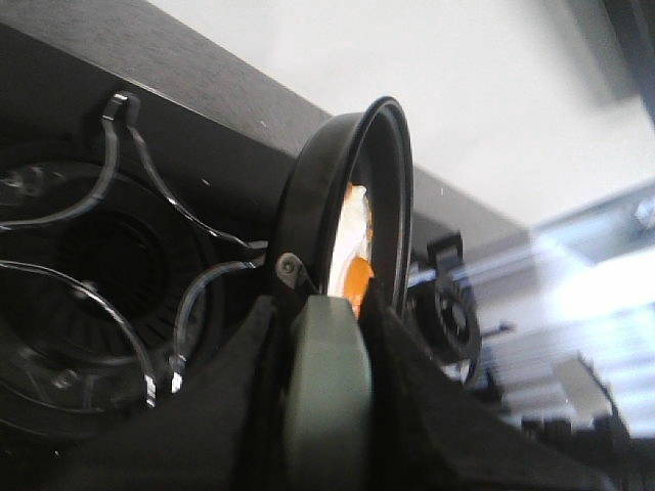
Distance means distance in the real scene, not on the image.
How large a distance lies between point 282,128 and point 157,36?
0.161 meters

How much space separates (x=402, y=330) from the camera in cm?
10.7

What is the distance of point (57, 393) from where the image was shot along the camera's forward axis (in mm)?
259

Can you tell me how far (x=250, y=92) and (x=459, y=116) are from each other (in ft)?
1.018

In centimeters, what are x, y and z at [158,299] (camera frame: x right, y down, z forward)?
(-10.7, 4.8, 31.8)

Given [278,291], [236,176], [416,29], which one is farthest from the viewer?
[416,29]

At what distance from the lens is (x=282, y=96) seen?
0.581 metres

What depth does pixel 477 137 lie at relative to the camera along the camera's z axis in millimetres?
757

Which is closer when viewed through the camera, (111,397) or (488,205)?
(111,397)

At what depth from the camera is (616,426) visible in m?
0.386

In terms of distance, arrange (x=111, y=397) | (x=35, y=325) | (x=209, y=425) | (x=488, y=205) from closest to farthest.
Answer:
1. (x=209, y=425)
2. (x=35, y=325)
3. (x=111, y=397)
4. (x=488, y=205)

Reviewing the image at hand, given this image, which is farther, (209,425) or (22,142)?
(22,142)

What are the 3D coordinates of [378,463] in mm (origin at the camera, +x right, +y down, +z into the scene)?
(8, 41, 85)

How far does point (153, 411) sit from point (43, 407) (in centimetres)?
22.7

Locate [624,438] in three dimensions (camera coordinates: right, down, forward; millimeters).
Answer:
(225, 164, 384)

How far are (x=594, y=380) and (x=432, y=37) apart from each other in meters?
0.369

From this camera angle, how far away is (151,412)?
6.9 cm

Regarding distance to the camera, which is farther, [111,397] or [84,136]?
[84,136]

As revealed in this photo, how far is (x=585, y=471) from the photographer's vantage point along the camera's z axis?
0.063m

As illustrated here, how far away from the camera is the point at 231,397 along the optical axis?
0.075 m

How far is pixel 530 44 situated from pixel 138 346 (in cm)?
52.3

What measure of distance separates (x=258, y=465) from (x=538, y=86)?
683 millimetres

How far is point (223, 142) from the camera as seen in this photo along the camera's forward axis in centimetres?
46.8
